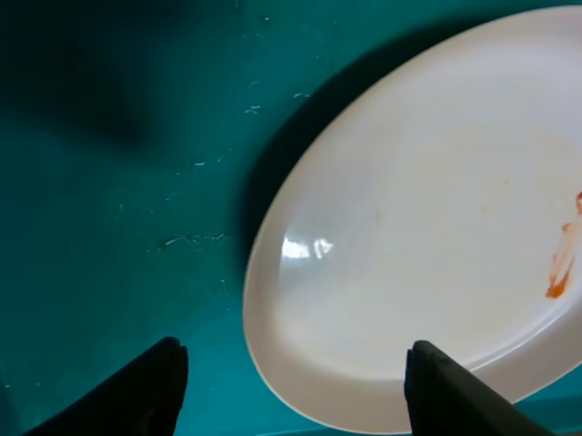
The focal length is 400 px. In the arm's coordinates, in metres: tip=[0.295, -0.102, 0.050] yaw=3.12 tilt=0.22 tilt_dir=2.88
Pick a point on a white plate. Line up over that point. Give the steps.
White plate: pixel (454, 207)
Spot straight below the gripper: (261, 241)
Error right in the picture ~ 0.076 m
Error up in the picture ~ 0.006 m
Picture right, in the arm's axes = (cos(yaw), sin(yaw)) = (cos(3.12), sin(3.12)) = (-1.000, 0.022)
Picture up, in the arm's axes = (-sin(yaw), cos(yaw)) = (-0.022, -1.000)
Move = error right * picture right + error up * picture up = 0.076 * (-1.000, 0.022) + 0.006 * (-0.022, -1.000) = (-0.076, -0.004) m
New position = tip + move = (0.295, -0.102) + (-0.076, -0.004) = (0.219, -0.106) m
Distance to move = sqrt((-0.076)**2 + (-0.004)**2) = 0.076 m
Lined up before the move (within 0.02 m)? 0.076 >= 0.02, so no
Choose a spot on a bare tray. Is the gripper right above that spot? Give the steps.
Bare tray: pixel (66, 242)
Spot straight below the gripper: (261, 241)
Error right in the picture ~ -0.065 m
Error up in the picture ~ 0.006 m
Picture right, in the arm's axes = (cos(yaw), sin(yaw)) = (cos(3.12), sin(3.12)) = (-1.000, 0.022)
Picture up, in the arm's axes = (-sin(yaw), cos(yaw)) = (-0.022, -1.000)
Move = error right * picture right + error up * picture up = -0.065 * (-1.000, 0.022) + 0.006 * (-0.022, -1.000) = (0.065, -0.007) m
New position = tip + move = (0.295, -0.102) + (0.065, -0.007) = (0.360, -0.109) m
Distance to move = sqrt(0.065**2 + (-0.007)**2) = 0.065 m
Lined up (within 0.02 m)? 0.065 >= 0.02, so no
